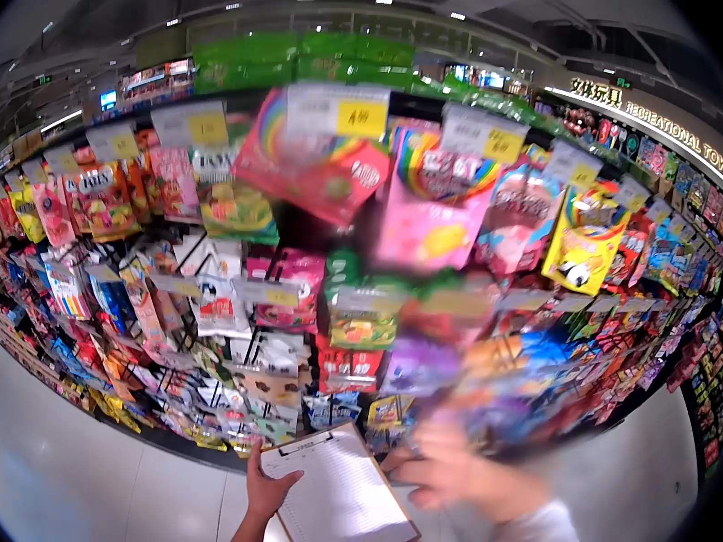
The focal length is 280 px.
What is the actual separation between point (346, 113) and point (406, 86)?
478 mm

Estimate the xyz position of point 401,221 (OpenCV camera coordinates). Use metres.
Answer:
(0.045, -0.055, 0.306)

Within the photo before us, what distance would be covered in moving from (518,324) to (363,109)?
1.711 feet

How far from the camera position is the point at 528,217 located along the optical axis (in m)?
0.323

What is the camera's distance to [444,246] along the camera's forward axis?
1.068 ft

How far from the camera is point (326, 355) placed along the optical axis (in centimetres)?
56.6

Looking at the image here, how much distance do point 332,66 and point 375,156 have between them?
41.6 centimetres

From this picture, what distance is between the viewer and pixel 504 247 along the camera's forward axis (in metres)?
0.351

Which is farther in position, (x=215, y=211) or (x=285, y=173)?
(x=215, y=211)

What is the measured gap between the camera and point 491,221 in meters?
0.351

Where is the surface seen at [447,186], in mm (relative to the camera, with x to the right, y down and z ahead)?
(99, -95, 295)

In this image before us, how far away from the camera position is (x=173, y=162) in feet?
1.027

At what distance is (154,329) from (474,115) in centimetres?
57.6

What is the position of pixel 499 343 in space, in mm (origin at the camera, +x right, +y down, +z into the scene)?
(272, 141, 487)

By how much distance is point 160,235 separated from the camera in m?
0.431

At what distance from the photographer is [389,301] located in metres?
0.405

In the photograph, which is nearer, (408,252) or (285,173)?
(285,173)

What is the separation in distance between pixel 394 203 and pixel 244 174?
17.0 centimetres

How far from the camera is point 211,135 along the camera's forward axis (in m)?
0.194

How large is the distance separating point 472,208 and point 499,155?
9.7 cm
